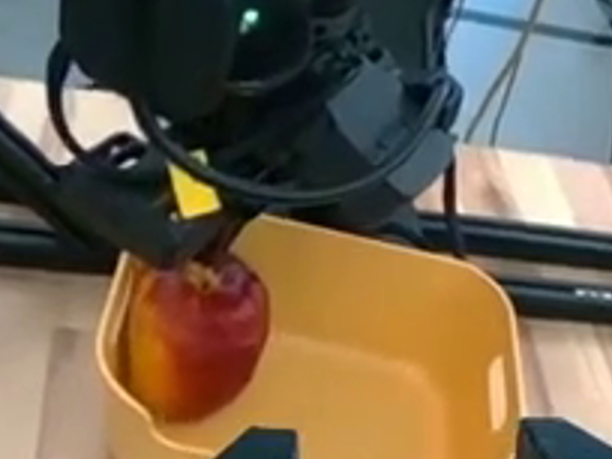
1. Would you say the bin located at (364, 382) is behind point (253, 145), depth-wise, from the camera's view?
yes
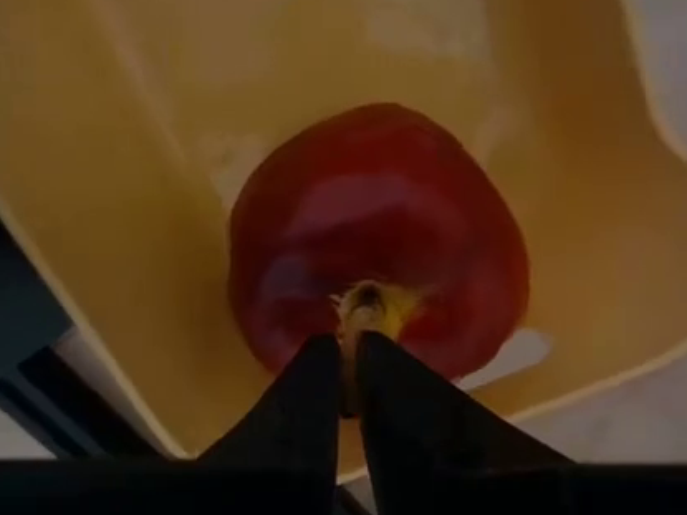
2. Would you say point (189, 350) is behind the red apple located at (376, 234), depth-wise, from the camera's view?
yes
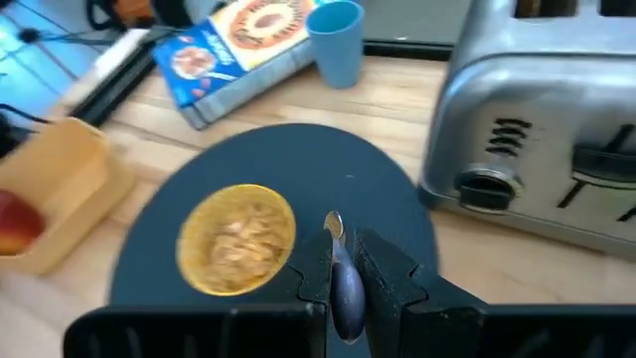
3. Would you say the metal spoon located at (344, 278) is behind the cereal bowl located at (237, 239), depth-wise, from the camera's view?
no
